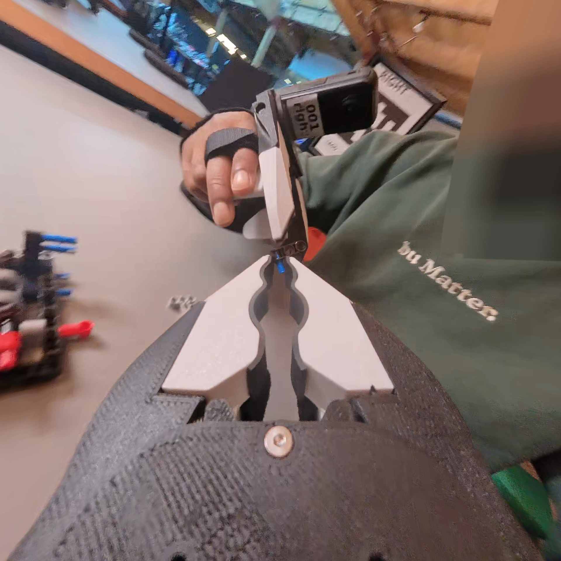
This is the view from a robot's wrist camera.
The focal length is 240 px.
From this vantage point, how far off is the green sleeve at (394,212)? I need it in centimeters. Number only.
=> 31.8
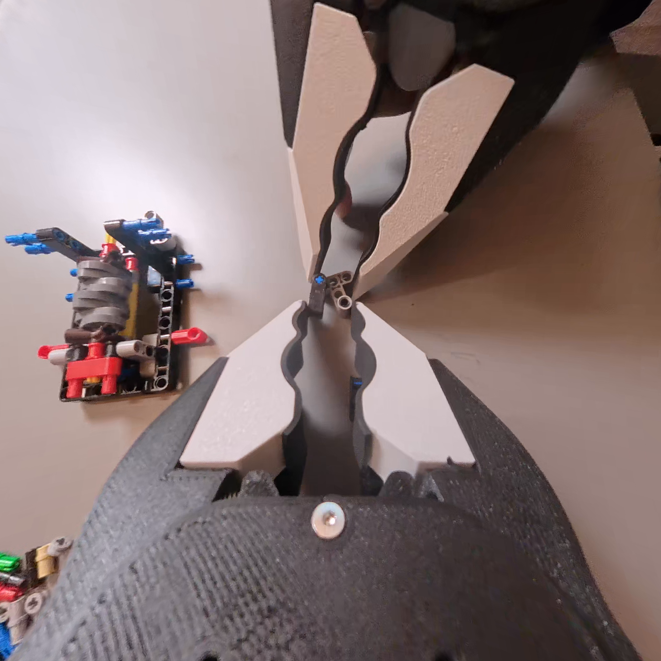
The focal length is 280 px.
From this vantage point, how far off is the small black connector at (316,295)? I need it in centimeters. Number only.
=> 14.7
